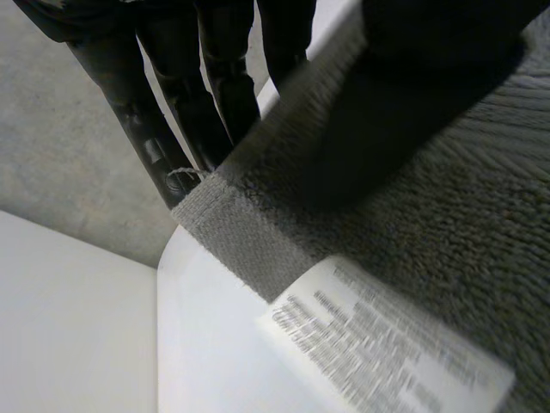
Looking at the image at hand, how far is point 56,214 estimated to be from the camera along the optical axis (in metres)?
0.534

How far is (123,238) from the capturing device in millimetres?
581

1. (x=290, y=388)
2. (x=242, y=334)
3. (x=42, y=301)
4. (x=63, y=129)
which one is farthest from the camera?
(x=63, y=129)

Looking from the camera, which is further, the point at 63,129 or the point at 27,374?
the point at 63,129

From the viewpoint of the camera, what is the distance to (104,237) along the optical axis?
570 millimetres

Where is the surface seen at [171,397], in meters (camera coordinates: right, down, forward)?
(-0.104, 0.188, 0.334)

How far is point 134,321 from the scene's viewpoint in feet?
1.495

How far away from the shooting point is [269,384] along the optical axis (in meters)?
0.221

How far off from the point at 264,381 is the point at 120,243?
17.55 inches

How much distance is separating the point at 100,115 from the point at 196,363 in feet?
1.273

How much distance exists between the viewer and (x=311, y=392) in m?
0.189

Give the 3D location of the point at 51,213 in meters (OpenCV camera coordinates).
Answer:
(-0.357, 0.007, 0.531)

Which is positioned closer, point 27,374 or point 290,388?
point 290,388

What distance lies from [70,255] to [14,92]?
0.240m

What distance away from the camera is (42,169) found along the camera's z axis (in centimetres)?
50.5

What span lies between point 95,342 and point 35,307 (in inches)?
3.17

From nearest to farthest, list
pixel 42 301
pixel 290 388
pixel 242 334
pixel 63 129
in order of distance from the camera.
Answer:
pixel 290 388
pixel 242 334
pixel 42 301
pixel 63 129

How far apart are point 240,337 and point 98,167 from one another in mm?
395

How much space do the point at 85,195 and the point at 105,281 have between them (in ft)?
0.477

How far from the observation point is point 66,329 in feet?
1.258

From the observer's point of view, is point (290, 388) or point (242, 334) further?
point (242, 334)

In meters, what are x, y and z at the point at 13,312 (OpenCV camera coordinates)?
(-0.287, 0.113, 0.366)

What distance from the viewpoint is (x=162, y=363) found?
0.392 metres
